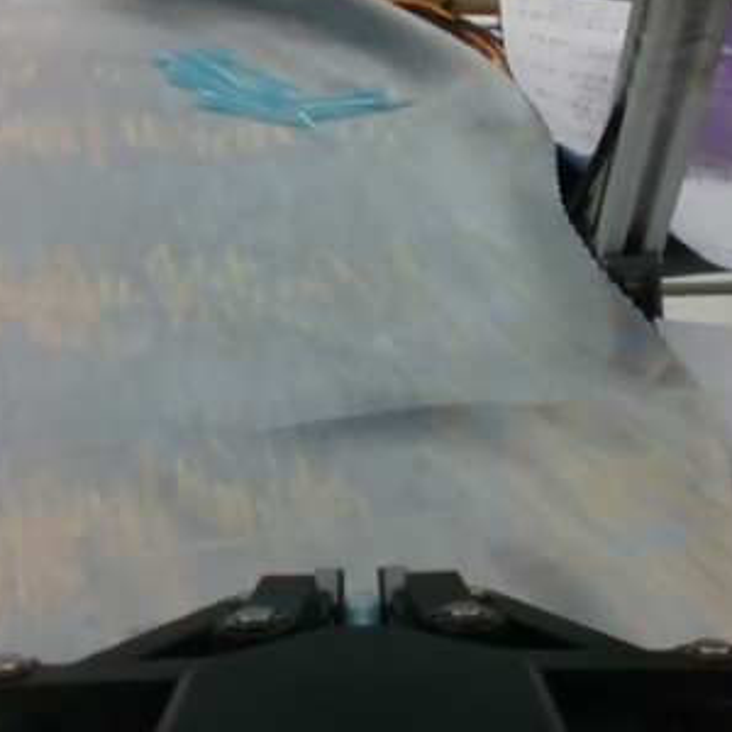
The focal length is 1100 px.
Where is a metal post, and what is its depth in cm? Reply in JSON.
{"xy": [635, 169], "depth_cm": 46.9}
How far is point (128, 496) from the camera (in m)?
0.414
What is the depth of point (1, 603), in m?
0.376
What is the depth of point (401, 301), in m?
0.514
